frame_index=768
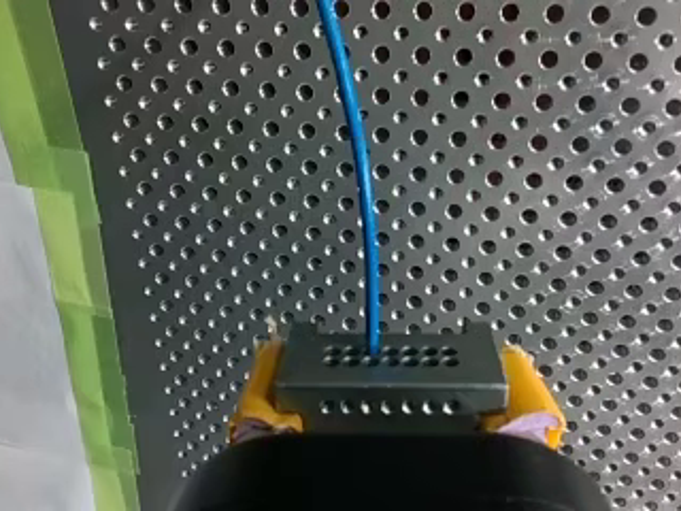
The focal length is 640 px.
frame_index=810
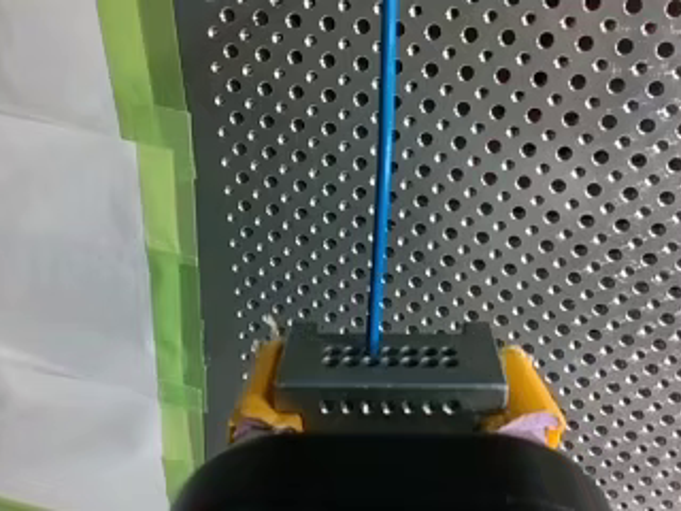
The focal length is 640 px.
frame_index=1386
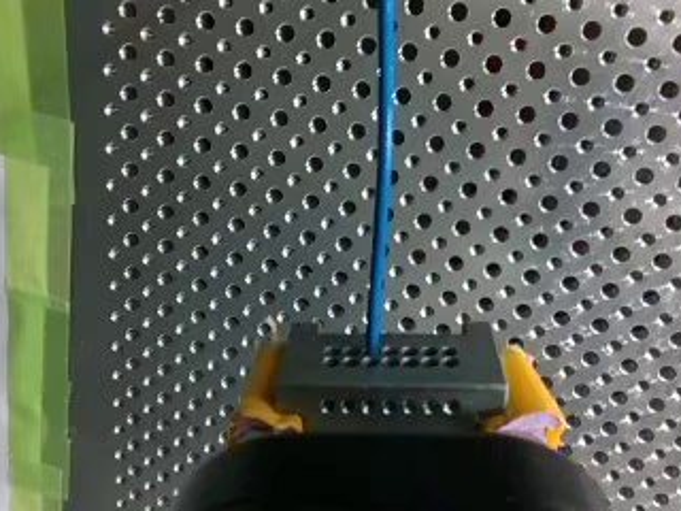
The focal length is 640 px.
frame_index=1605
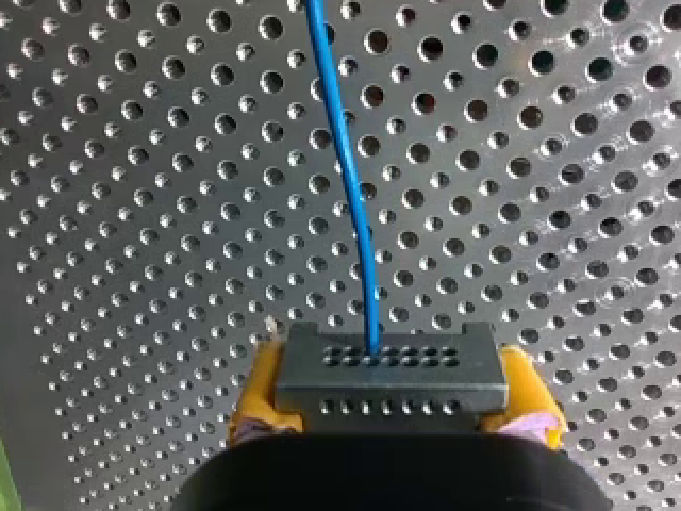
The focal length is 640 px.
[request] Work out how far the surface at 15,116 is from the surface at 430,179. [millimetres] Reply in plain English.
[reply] I'd say 181mm.
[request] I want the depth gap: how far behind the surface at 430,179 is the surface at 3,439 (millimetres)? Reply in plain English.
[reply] My estimate is 154mm.
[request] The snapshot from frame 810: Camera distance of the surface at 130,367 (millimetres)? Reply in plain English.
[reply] 550mm from the camera.
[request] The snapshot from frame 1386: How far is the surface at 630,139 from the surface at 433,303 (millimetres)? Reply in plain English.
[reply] Estimated: 128mm.
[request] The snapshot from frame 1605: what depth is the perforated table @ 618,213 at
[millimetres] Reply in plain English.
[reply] The depth is 250mm.
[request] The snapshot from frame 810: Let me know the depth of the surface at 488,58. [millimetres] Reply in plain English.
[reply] About 353mm from the camera.
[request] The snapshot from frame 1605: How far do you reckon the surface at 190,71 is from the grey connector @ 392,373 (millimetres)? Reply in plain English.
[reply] I get 190mm.
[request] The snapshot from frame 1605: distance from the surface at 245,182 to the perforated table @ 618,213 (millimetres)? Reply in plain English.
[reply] About 155mm, straight-line.
